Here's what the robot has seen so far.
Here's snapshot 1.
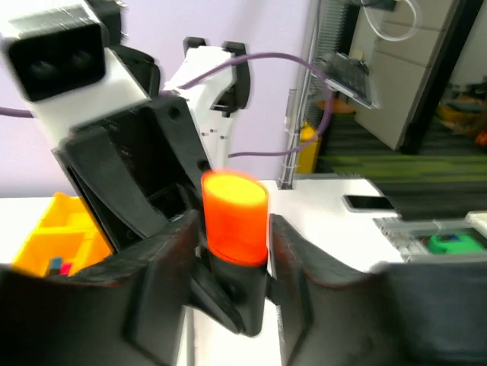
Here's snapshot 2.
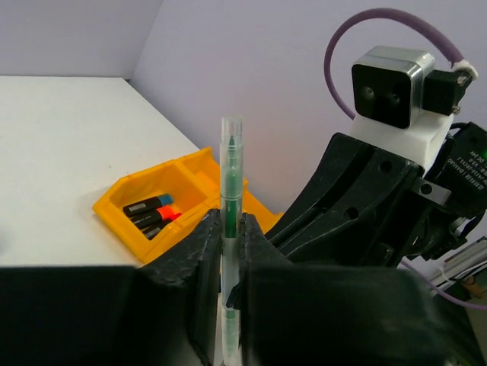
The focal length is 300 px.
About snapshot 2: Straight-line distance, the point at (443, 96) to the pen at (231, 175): 13.6 cm.
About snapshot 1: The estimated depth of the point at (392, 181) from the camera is 279.3 cm.
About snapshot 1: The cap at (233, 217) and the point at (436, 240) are 86.2 cm apart.
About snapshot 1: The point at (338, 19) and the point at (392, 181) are 162.5 cm apart.
